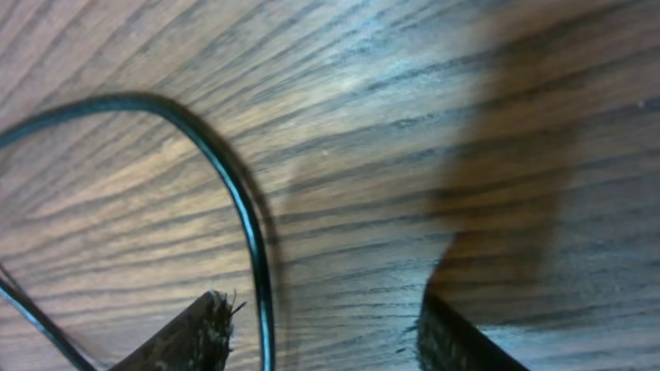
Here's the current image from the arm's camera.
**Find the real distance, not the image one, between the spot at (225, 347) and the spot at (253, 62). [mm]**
approx. 70 mm

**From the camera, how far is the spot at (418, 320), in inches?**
approx. 3.9 in

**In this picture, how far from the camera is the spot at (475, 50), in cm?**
approx. 7.2 cm

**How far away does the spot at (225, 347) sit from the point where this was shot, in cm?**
approx. 9.0 cm

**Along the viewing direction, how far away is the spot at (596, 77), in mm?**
approx. 67 mm

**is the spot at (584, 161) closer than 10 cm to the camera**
yes

